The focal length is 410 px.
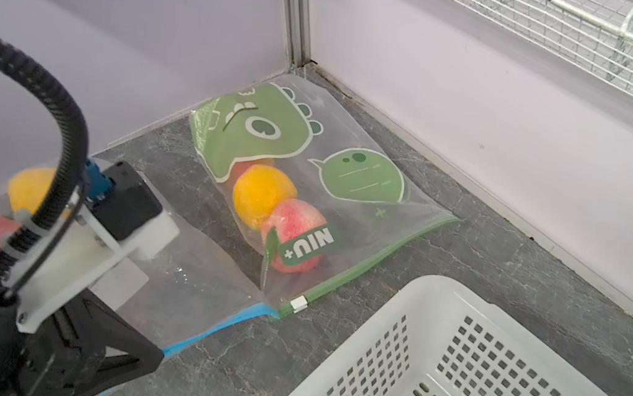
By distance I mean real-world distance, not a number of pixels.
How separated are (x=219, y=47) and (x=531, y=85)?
18.98 inches

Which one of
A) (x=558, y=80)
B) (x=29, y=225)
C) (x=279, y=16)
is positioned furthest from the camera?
(x=279, y=16)

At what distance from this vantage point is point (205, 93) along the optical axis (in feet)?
2.404

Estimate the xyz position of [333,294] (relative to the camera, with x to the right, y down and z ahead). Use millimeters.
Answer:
(22, 103, 466)

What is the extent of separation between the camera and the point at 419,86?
0.601m

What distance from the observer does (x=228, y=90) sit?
75.6cm

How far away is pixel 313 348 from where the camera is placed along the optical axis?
426mm

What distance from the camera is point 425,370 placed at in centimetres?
39.1

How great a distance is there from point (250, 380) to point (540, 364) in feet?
0.871

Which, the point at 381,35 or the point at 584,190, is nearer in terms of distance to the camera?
the point at 584,190

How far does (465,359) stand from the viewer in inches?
14.06

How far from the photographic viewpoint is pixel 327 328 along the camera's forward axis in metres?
0.441

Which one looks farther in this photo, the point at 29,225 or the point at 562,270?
the point at 562,270

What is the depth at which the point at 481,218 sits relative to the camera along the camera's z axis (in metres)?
0.535

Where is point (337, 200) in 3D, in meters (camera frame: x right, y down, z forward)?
(0.028, 0.004, 0.492)

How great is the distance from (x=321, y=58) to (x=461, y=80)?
31.1 cm

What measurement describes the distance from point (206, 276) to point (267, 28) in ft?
1.434

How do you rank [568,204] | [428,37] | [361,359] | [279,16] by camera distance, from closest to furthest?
1. [361,359]
2. [568,204]
3. [428,37]
4. [279,16]

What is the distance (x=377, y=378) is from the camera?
1.154 ft

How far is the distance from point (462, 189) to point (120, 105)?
0.515 m

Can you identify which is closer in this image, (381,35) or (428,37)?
(428,37)

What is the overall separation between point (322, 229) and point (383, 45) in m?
0.318

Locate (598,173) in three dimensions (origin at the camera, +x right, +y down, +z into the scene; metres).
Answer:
(0.316, -0.025, 0.430)
